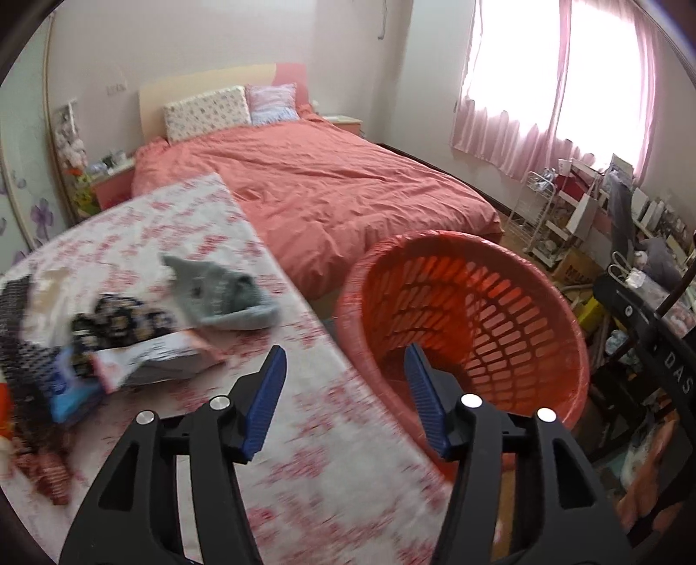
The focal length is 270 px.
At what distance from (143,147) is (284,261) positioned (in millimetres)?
1877

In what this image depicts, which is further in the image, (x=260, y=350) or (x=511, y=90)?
(x=511, y=90)

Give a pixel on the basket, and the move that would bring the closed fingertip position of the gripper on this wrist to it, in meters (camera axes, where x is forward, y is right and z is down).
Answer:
(543,304), offset (0.147, 0.254, -0.008)

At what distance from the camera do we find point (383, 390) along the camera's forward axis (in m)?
0.177

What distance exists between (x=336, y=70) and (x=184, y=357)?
2.979m

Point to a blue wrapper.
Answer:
(69, 390)

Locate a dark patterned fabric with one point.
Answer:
(113, 317)

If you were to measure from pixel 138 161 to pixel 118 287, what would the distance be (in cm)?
186.4

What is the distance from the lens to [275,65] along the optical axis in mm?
1736

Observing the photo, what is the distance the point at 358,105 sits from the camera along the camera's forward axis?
2533 mm

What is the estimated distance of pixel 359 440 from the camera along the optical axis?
14.2 cm

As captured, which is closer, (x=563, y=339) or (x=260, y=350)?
(x=260, y=350)

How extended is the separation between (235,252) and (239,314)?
99 mm

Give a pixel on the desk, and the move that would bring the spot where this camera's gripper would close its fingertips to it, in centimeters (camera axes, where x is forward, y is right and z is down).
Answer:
(339, 499), offset (-1.7, -0.4, 8.5)

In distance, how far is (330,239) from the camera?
71.8 cm

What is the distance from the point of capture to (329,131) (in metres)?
1.699

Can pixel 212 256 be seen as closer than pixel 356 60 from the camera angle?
Yes

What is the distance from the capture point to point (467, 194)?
1.080m

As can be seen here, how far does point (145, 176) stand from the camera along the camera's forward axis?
44.06 inches

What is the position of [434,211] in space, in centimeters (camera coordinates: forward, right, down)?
(90.4, 31.4, -25.9)

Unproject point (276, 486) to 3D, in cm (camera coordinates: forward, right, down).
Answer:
(11.6, -3.9, 11.4)
